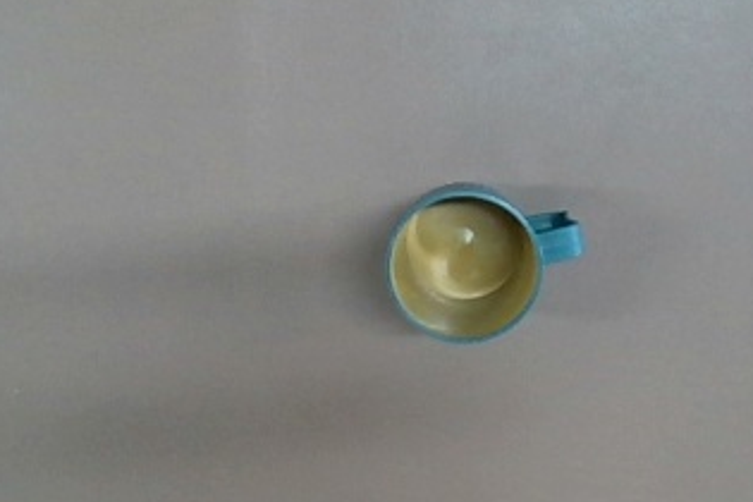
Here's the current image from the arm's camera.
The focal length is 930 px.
Question: Is the cup too big across to fit between gripper fingers set to 0.2 m? Yes or no?
Answer: No.

Question: Considering the location of the handle @ [558, 233], what displacement along the camera's left/right, up/down and forward/back would the cup @ [469, 256] need to reach it?
Answer: Right 0.050 m, then up 0.011 m, then back 0.045 m.

